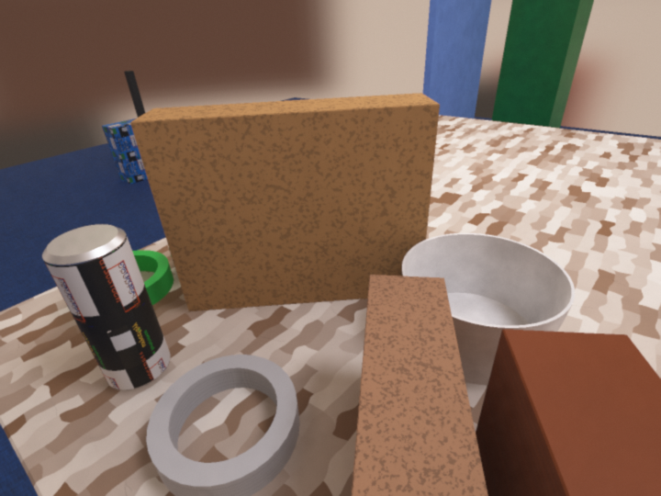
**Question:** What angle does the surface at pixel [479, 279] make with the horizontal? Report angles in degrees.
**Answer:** 81°

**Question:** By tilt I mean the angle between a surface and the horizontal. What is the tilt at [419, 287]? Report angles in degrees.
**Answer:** 0°

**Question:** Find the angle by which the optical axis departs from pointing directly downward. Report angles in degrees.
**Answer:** 59°

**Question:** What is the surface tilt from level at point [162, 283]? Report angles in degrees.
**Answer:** 89°

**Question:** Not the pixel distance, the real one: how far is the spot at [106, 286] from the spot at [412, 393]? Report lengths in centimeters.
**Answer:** 21.9 cm

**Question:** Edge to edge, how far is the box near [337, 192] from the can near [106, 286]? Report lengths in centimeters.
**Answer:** 5.1 cm

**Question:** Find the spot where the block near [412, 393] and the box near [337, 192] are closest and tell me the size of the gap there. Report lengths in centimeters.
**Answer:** 10.2 cm

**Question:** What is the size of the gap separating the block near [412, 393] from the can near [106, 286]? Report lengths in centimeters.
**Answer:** 17.6 cm

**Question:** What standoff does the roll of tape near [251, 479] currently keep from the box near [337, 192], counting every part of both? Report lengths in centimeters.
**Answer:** 8.9 cm

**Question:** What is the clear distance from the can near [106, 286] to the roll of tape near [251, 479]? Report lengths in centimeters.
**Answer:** 3.5 cm

